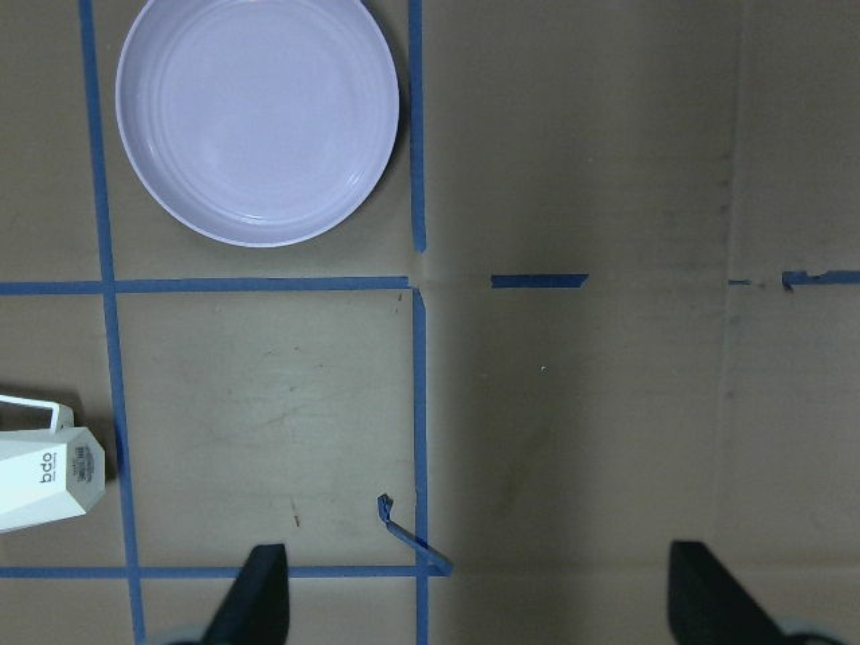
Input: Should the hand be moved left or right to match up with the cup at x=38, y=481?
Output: Left.
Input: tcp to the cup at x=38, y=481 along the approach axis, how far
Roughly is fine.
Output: The cup at x=38, y=481: 27 cm.
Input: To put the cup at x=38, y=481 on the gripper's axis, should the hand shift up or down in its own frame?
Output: You'd move down.
